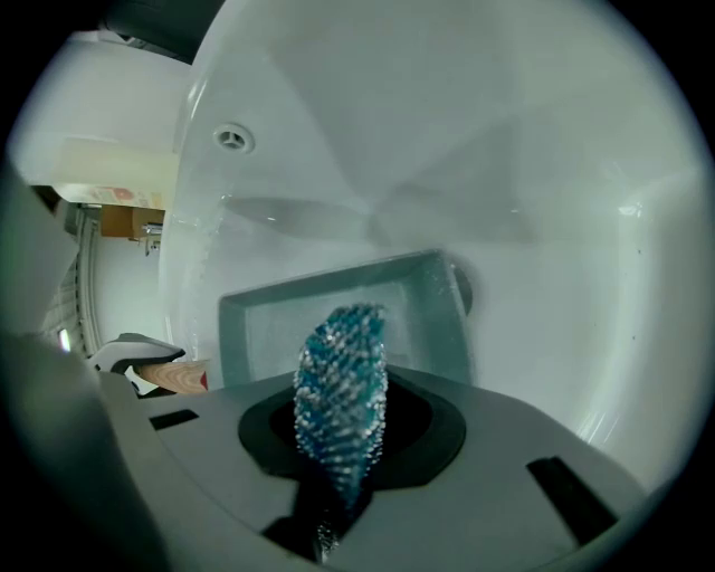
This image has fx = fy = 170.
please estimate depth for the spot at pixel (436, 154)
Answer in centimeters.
Approximately 7.0 cm.
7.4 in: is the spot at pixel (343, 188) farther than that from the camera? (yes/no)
No.
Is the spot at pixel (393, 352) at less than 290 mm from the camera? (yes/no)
Yes.
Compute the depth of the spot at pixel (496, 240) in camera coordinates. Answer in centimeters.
Close to 9.4 cm.
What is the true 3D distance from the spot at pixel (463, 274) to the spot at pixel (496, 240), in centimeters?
I get 3.3 cm.
